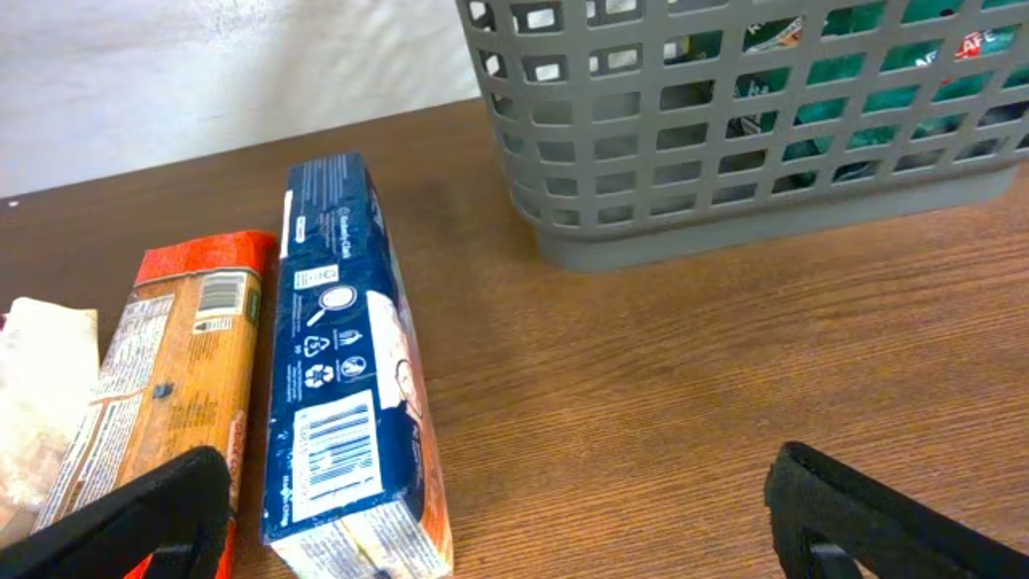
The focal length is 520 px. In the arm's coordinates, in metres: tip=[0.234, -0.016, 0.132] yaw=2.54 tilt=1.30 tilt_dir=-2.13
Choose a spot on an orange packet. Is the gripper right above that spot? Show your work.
Orange packet: pixel (177, 354)
Spot straight below the gripper: below the picture
Offset right in the picture: about -0.217 m
Offset up in the picture: about 0.152 m
Picture right, in the arm's axes = (cos(yaw), sin(yaw)) = (cos(2.54), sin(2.54)) = (-0.824, 0.566)
Picture up, in the arm's axes = (-sin(yaw), cos(yaw)) = (-0.566, -0.824)
Move = offset right * picture right + offset up * picture up = -0.217 * (-0.824, 0.566) + 0.152 * (-0.566, -0.824) = (0.093, -0.248) m
New position = tip + move = (0.234, -0.016) + (0.093, -0.248) = (0.327, -0.264) m
Distance to move = sqrt(0.093^2 + (-0.248)^2) = 0.265 m
Lined up (within 0.02 m)? 0.265 >= 0.02, so no
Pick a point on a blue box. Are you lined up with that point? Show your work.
Blue box: pixel (340, 404)
Spot straight below the gripper: below the picture
Offset right in the picture: about -0.079 m
Offset up in the picture: about 0.072 m
Picture right, in the arm's axes = (cos(yaw), sin(yaw)) = (cos(2.54), sin(2.54)) = (-0.824, 0.566)
Picture up, in the arm's axes = (-sin(yaw), cos(yaw)) = (-0.566, -0.824)
Move = offset right * picture right + offset up * picture up = -0.079 * (-0.824, 0.566) + 0.072 * (-0.566, -0.824) = (0.024, -0.104) m
New position = tip + move = (0.234, -0.016) + (0.024, -0.104) = (0.258, -0.120) m
Distance to move = sqrt(0.024^2 + (-0.104)^2) = 0.107 m
Lined up (within 0.02 m)? 0.107 >= 0.02, so no
